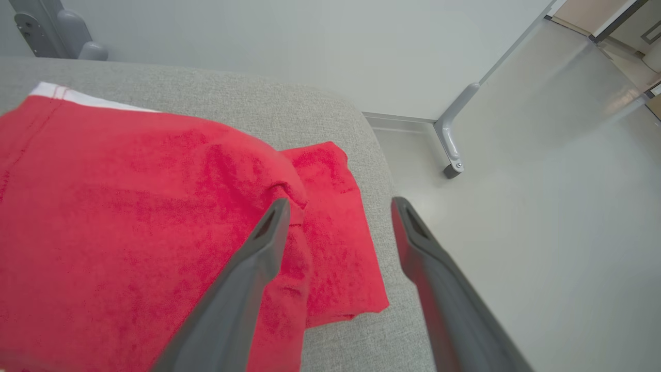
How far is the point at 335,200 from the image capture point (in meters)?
0.197

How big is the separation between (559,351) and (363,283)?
873 mm

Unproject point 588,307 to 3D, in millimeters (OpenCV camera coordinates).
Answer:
(839, 395, 781)

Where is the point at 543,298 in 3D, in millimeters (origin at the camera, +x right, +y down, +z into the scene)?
(647, 344, 750)

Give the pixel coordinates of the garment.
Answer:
(129,222)

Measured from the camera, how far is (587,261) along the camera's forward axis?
2.957 feet

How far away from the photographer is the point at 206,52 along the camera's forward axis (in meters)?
0.506

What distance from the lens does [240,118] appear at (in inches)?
9.88

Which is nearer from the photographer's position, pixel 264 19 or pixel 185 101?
pixel 185 101

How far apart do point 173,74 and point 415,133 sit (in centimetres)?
83.5

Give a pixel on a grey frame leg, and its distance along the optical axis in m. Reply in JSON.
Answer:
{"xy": [447, 136], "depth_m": 0.837}

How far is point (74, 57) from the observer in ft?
1.471

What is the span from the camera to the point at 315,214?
0.607 ft

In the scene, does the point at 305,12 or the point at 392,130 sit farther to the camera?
the point at 392,130

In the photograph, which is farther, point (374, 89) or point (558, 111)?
point (558, 111)

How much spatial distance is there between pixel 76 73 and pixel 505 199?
1139 millimetres

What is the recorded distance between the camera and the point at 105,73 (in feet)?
0.764

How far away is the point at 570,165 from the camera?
1.205 meters

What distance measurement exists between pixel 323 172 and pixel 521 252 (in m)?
0.911
